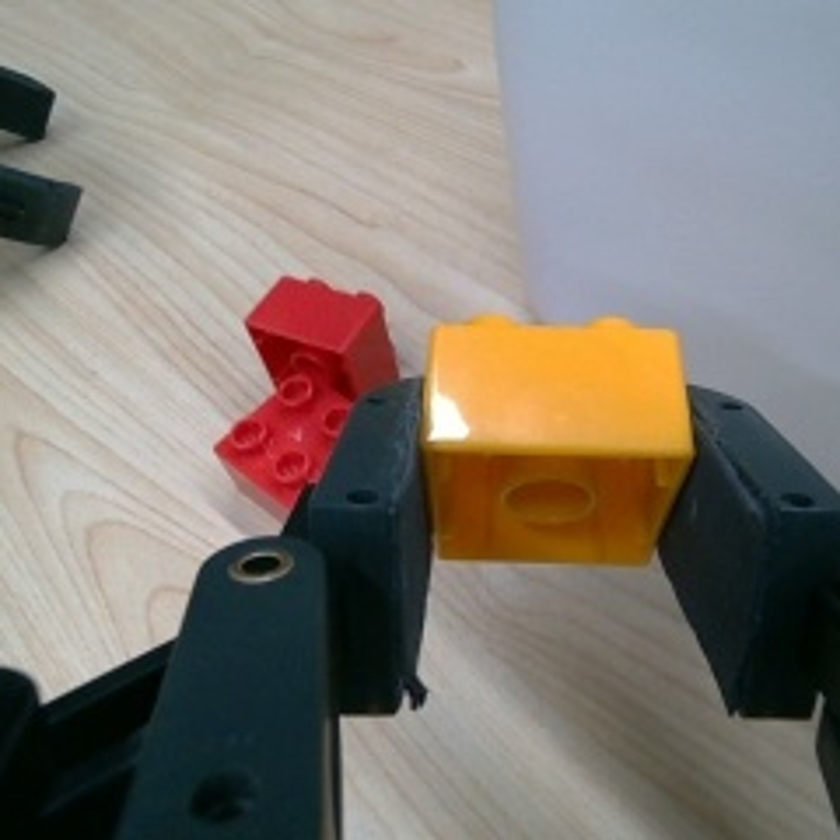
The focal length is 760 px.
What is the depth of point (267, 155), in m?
0.296
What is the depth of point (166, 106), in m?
0.327
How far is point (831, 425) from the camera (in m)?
0.147
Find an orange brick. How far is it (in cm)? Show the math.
Location: (551, 435)
Opposite edges: (424, 437), (694, 444)
Size in pixels = sqrt((694 - 424)**2 + (444 - 437)**2) = 270 px
True size ~ 3.0 cm
Depth = focal length * true size / size in pixels = 760 * 3.0 / 270 = 8.4 cm
